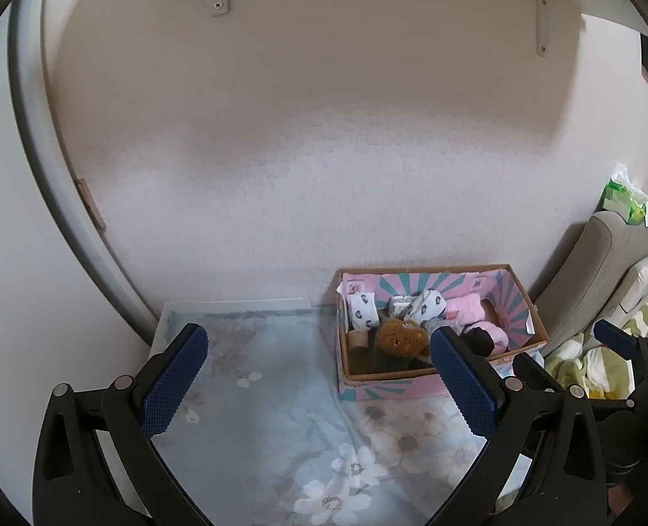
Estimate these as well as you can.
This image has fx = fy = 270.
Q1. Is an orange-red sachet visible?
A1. No

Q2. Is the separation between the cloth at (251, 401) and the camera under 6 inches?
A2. No

